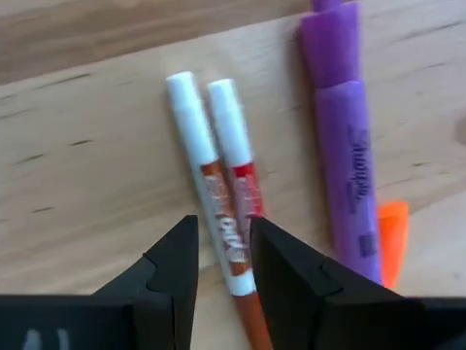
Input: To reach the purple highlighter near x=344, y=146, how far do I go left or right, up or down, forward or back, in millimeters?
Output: right 44 millimetres; up 26 millimetres; forward 18 millimetres
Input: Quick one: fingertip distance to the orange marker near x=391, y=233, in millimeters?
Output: 89 millimetres
